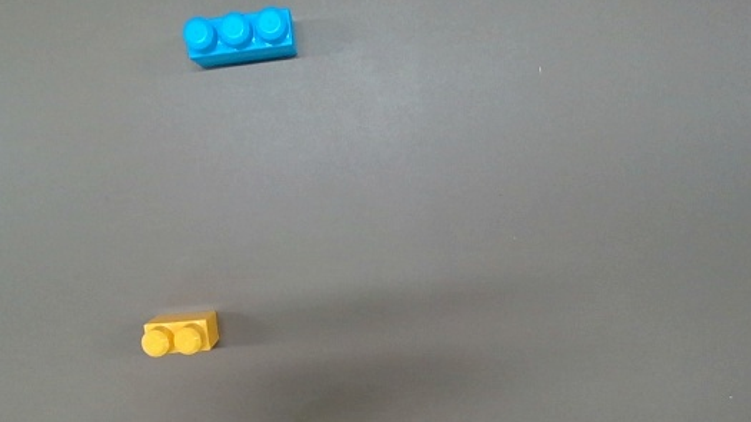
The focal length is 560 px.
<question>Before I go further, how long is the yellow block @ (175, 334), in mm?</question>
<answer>71</answer>
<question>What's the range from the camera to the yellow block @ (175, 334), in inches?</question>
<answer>20.5</answer>
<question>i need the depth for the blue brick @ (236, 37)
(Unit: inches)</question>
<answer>18.8</answer>
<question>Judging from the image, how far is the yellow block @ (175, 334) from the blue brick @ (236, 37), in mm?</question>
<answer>272</answer>
